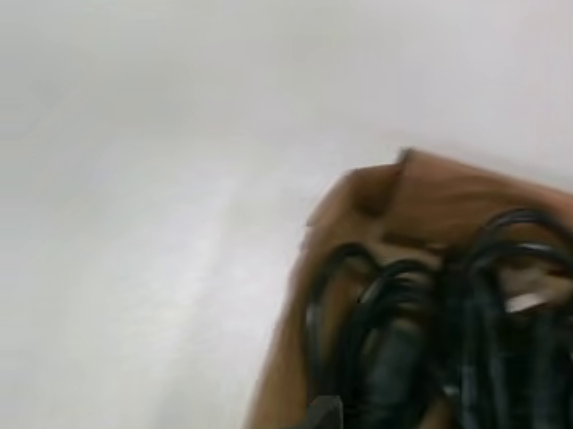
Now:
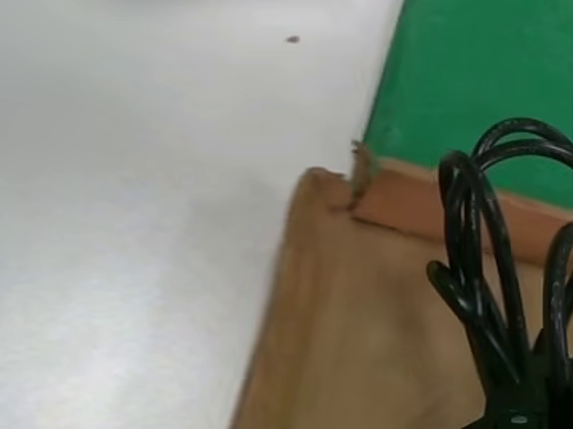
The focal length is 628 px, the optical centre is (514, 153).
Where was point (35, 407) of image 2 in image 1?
[546, 34]
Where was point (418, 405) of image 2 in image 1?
out of view
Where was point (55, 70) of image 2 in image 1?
out of view
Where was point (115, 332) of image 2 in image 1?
[570, 2]
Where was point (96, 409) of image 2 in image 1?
out of view
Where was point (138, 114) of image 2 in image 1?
out of view
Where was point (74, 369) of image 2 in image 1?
[556, 18]
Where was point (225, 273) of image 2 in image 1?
out of view
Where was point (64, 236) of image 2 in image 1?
out of view
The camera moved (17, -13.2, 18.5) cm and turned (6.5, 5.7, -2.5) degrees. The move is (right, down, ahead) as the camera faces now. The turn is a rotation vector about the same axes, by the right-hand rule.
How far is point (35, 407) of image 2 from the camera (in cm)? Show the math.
Same point in image 1: (546, 34)
Lens distortion: too large to triangulate
Estimated depth: about 24.2 cm
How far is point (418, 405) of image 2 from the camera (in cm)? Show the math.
Same point in image 1: out of view, so can't triangulate
Estimated depth: about 29.9 cm
